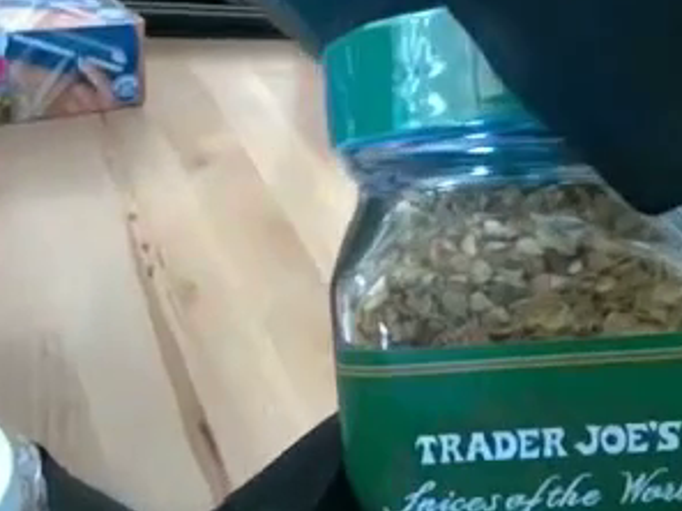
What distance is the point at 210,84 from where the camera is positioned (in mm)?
580

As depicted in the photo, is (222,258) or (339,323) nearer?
(339,323)

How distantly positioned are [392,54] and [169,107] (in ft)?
1.604

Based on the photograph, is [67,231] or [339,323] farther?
[67,231]

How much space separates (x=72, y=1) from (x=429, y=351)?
48.9 cm

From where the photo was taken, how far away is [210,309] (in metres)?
0.391

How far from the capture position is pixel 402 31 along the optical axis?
77mm

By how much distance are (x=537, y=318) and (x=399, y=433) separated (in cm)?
1.9

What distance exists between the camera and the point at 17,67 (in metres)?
0.472

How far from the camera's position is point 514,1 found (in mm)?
64

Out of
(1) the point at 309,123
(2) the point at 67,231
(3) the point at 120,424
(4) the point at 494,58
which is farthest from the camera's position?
(1) the point at 309,123

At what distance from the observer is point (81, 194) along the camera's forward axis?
0.449m

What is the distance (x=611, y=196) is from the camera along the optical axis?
76 millimetres

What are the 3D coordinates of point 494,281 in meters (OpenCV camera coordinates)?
(0.016, 0.003, 0.075)

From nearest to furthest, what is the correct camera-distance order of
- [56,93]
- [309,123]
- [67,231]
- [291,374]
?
1. [291,374]
2. [67,231]
3. [56,93]
4. [309,123]

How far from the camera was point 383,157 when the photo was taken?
8.2 cm

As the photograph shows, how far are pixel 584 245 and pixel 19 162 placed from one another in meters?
0.442

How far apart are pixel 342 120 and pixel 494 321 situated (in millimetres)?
28

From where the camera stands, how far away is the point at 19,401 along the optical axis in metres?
0.328

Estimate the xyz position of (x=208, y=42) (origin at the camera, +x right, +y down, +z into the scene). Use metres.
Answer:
(-0.104, -0.171, 0.637)

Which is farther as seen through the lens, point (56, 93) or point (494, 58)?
point (56, 93)

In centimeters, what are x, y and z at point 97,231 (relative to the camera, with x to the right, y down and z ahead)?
(-12.8, -1.2, 42.5)

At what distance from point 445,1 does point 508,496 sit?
0.160 ft
